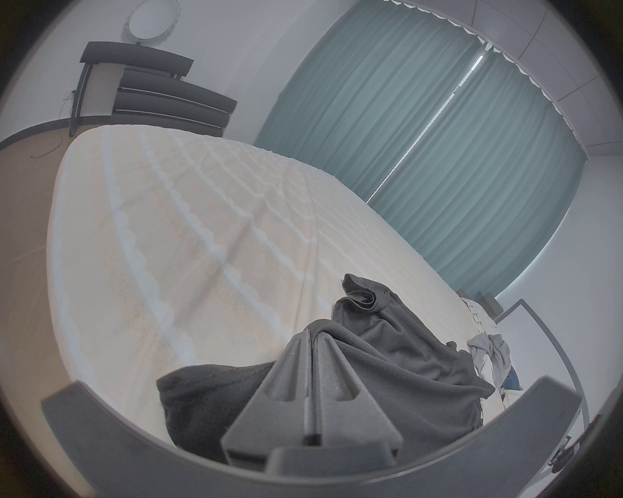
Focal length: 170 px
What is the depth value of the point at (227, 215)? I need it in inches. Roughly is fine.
about 8in
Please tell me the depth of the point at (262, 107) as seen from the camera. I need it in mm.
about 1611mm
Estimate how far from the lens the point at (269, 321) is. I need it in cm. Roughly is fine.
about 15cm
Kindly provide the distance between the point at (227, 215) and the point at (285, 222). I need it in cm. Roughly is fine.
about 10cm
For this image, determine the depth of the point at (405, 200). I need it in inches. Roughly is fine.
about 55in
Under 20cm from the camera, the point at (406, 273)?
no
